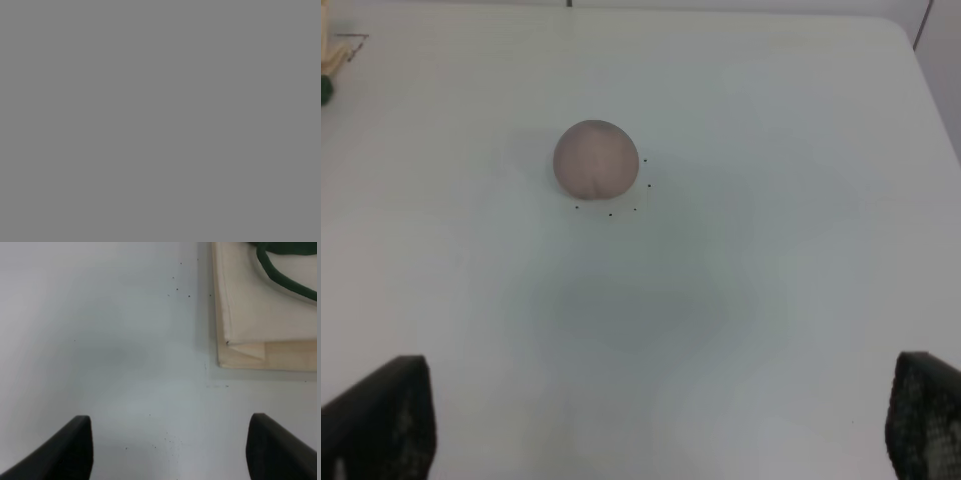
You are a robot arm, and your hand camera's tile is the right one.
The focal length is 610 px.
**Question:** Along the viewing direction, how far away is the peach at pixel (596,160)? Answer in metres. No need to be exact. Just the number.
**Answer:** 0.46

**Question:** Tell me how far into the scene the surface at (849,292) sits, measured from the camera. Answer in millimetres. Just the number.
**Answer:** 441

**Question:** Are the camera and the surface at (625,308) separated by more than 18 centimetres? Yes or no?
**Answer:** yes

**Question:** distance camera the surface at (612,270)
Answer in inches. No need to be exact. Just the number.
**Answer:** 18

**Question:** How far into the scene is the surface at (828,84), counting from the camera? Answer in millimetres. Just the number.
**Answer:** 608

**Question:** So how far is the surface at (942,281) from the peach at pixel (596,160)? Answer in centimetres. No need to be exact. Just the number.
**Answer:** 27

